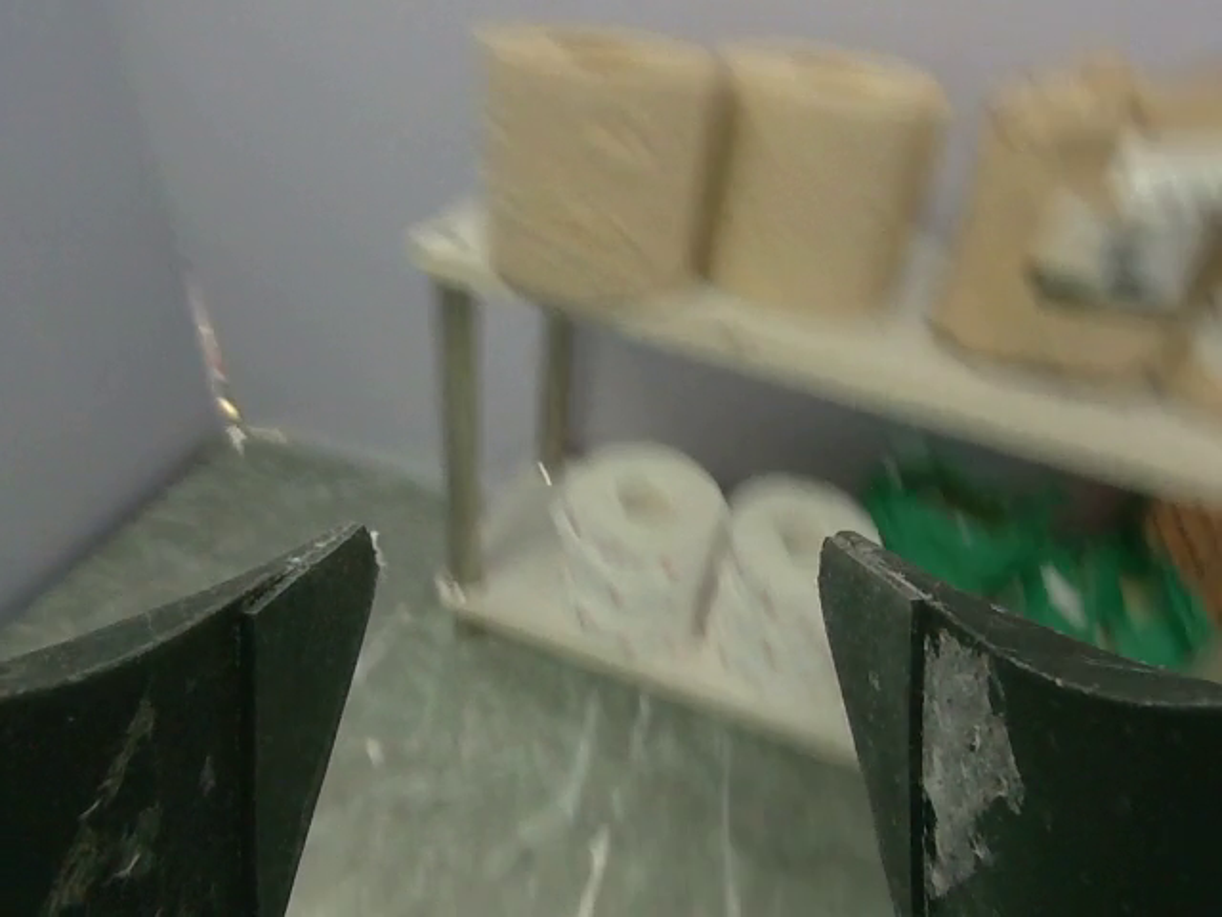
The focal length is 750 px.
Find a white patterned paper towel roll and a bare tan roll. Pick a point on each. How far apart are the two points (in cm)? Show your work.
White patterned paper towel roll: at (638, 511), depth ≈ 51.8 cm
Bare tan roll: at (596, 113), depth ≈ 32.7 cm
Offset in the image plane ≈ 19.0 cm
Depth offset = 51.8 − 32.7 = 19.1 cm
Straight-line distance = √(offset in the image plane² + depth offset²) = √(19.0² + 19.1²) = 26.9 cm
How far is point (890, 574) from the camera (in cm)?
11.3
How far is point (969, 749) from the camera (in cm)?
8.4
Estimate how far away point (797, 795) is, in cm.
54.5
